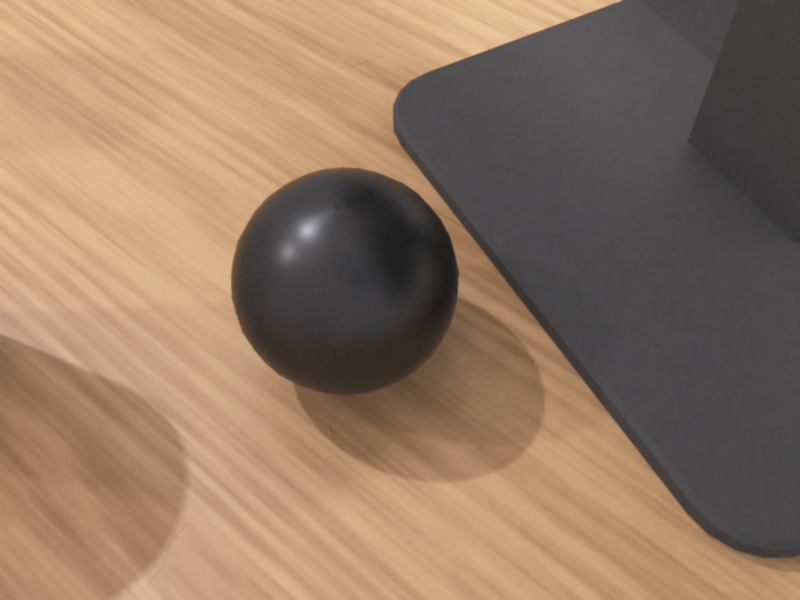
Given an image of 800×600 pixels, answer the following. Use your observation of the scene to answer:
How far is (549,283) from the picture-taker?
28.7cm

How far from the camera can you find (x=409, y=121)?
13.06 inches

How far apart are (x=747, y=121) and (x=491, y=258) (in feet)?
0.318

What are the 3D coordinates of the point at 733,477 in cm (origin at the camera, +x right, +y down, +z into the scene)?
(9.4, 5.0, 24.8)

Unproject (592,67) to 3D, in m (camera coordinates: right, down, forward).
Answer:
(0.077, -0.093, 0.350)

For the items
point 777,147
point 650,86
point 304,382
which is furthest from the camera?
point 650,86

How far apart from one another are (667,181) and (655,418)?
0.098m

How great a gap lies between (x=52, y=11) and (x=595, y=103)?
0.787ft

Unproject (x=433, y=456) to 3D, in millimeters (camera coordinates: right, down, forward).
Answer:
(10, 47, 262)

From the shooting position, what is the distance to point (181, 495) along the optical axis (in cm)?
25.5

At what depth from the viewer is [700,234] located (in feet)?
0.983

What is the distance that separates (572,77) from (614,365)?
0.437 feet

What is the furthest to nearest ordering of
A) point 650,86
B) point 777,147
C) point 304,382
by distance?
point 650,86
point 777,147
point 304,382

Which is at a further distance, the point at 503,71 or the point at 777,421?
the point at 503,71

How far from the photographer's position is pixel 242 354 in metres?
0.283

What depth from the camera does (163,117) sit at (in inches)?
13.68

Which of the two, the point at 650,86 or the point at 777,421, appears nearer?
the point at 777,421

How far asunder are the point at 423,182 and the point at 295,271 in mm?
112

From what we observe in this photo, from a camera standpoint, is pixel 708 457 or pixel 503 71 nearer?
pixel 708 457

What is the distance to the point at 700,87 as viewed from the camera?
343mm

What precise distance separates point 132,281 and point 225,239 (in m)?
0.035

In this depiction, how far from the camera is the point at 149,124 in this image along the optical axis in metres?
0.345

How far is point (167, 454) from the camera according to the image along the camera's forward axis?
0.262 metres
